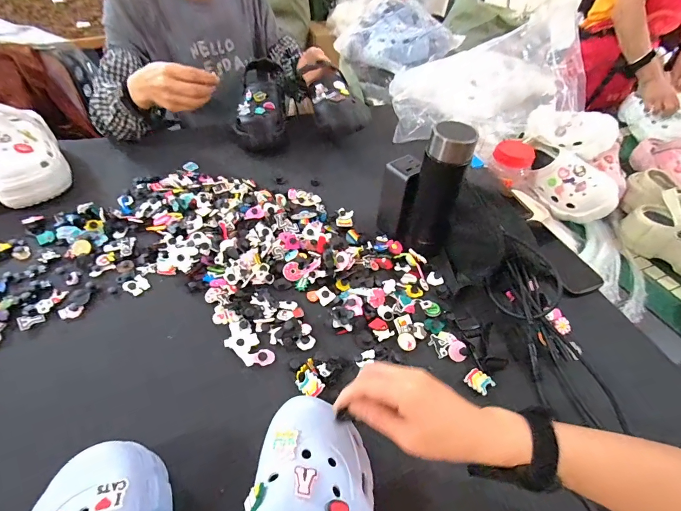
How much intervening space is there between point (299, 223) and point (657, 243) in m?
0.75

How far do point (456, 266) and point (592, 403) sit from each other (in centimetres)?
24.4

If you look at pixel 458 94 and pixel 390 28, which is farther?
pixel 390 28

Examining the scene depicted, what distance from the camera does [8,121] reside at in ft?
2.03

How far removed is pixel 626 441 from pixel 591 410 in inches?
5.47

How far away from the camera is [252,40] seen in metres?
0.95

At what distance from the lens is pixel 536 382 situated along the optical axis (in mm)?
439

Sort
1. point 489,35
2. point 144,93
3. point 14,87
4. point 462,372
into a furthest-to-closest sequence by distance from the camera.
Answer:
point 489,35 → point 14,87 → point 144,93 → point 462,372

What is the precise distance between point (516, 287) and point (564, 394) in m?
0.15

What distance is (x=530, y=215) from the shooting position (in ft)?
2.16

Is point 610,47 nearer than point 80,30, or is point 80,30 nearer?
point 610,47

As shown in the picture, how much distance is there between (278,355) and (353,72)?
0.95 m

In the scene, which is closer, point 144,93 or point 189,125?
point 144,93

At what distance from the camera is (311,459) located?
0.29 metres

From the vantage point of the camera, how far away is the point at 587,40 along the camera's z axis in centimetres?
119.2

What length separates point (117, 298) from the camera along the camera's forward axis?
50.1 cm

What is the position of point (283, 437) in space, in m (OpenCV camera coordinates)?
(-0.050, 0.162, 0.306)

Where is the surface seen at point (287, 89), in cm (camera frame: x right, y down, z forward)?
(-14.2, -45.0, 99.7)

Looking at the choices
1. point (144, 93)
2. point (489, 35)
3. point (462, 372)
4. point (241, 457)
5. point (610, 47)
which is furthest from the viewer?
point (489, 35)

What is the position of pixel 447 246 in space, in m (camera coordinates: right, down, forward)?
(0.170, -0.012, 0.554)

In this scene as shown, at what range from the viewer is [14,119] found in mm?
631

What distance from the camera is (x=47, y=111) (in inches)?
42.55

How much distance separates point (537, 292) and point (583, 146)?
0.54 m
